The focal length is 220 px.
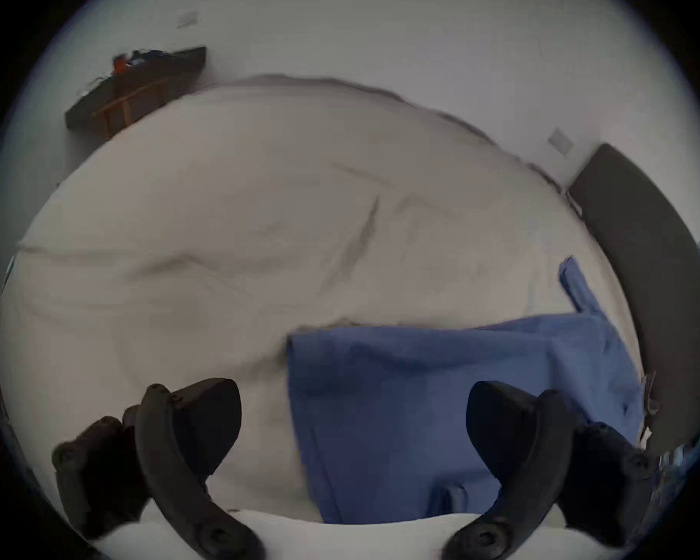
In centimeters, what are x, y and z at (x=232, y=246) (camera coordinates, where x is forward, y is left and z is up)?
(15.3, 9.2, 2.6)

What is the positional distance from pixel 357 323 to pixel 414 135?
0.46 metres

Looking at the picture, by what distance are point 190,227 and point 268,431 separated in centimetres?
17.0

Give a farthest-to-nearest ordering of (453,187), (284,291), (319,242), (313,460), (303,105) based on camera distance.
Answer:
(303,105) → (453,187) → (319,242) → (284,291) → (313,460)

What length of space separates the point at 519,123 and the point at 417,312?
123.6 cm

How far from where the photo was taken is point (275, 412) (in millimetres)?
102

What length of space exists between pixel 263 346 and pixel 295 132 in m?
0.32

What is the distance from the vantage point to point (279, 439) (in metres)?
0.09

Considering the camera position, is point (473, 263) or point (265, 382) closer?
point (265, 382)

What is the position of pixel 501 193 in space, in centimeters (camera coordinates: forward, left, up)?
(35.3, -30.9, 17.8)

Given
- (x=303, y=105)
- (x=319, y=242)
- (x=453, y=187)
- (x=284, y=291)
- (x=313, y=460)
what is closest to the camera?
(x=313, y=460)

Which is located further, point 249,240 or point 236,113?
point 236,113

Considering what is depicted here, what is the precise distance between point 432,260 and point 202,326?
0.628ft

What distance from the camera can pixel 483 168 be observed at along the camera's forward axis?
412 mm

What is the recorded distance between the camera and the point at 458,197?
28.0 centimetres

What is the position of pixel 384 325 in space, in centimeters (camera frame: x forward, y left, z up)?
(14.4, -2.3, -3.1)

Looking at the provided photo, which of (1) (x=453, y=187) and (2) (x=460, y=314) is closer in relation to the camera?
(2) (x=460, y=314)

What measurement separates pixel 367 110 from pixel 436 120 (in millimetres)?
334

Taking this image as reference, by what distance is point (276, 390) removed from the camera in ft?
0.36

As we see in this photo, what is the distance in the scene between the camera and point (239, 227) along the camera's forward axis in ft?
0.54

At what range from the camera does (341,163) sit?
9.99 inches

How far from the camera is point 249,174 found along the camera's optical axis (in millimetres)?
207

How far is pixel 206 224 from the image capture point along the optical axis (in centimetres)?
15.9
